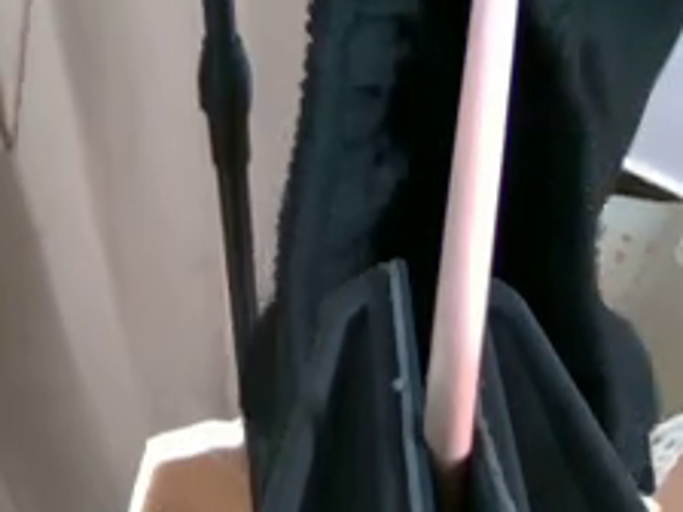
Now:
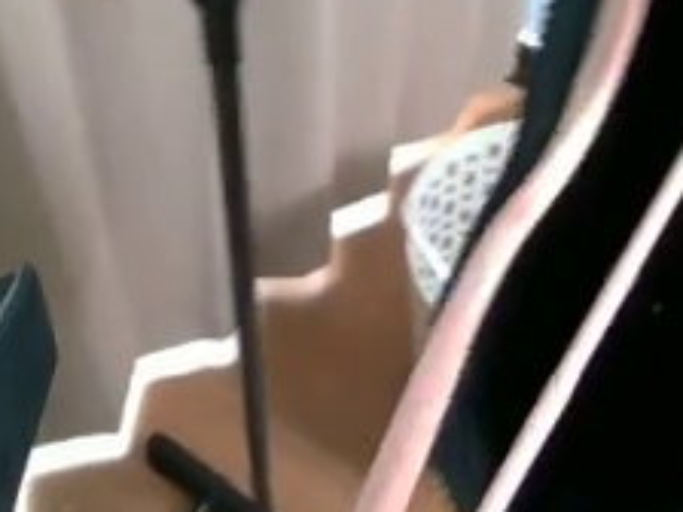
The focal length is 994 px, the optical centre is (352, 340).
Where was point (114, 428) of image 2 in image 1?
[122, 510]
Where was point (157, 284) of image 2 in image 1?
[168, 365]
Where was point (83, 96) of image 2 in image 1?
[97, 189]
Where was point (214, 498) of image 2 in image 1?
out of view
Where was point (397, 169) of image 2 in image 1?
hidden
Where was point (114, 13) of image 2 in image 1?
[128, 111]
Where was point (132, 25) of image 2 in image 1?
[146, 122]
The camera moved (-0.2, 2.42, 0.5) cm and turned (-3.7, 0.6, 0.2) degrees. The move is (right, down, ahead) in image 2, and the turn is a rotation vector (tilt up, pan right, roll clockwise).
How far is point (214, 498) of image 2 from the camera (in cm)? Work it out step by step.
Match in image 1: out of view, so can't triangulate
Depth: about 130.5 cm
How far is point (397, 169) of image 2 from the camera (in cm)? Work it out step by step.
Match in image 1: hidden, so can't triangulate
Depth: about 133.5 cm
